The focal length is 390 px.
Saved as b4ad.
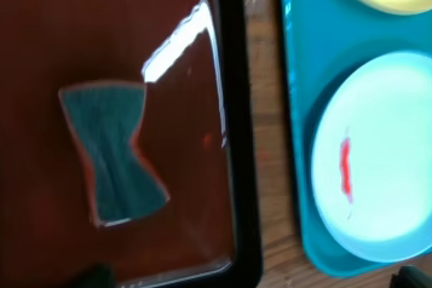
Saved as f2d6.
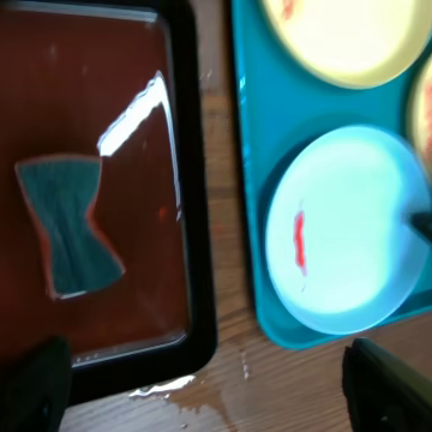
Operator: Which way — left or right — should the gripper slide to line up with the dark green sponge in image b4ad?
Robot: Left.
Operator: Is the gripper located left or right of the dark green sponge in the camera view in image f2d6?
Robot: Right.
